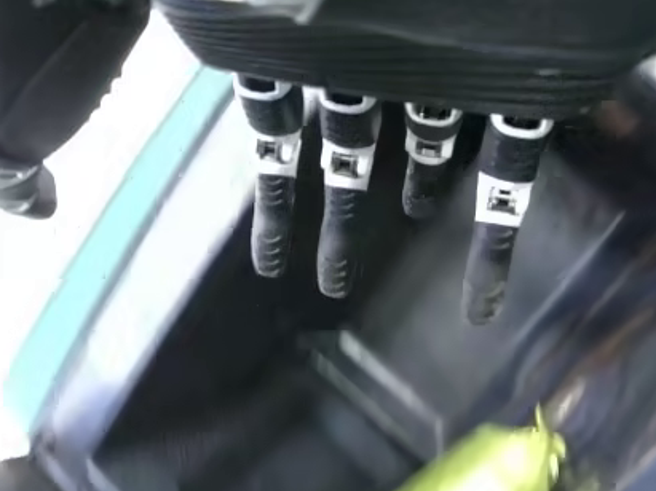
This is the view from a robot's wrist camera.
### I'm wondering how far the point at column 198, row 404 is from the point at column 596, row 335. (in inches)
around 11.9 inches

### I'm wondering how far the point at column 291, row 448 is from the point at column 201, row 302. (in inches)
around 8.3 inches

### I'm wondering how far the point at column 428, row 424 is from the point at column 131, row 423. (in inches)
around 12.5 inches

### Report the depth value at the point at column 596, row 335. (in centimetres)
around 42.6 centimetres

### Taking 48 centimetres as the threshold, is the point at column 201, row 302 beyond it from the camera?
no

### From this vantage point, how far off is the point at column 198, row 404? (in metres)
around 0.387 metres

